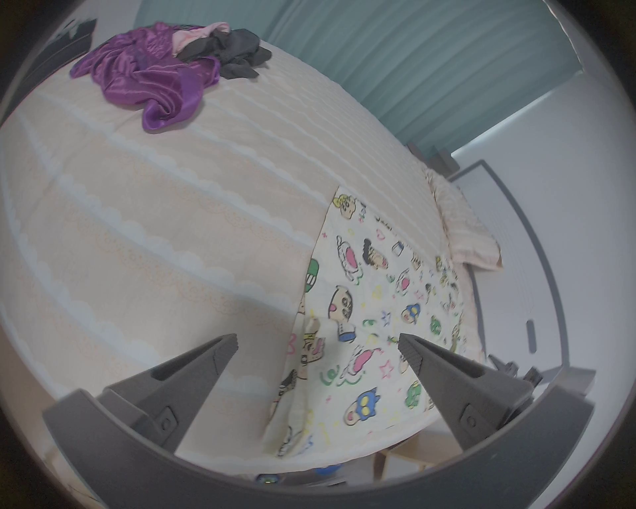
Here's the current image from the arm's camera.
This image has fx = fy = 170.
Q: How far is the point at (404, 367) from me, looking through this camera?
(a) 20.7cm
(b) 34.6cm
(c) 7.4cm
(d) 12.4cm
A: (a) 20.7cm
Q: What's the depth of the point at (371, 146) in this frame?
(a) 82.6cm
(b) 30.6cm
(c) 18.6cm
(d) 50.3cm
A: (d) 50.3cm
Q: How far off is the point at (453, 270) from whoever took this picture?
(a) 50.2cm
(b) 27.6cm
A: (a) 50.2cm
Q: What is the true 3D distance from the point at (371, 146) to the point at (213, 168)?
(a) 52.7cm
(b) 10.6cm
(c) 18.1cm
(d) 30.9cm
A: (a) 52.7cm
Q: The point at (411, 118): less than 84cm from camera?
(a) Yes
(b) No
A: (b) No
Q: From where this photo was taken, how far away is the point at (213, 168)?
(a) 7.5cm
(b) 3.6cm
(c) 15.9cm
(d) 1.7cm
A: (c) 15.9cm
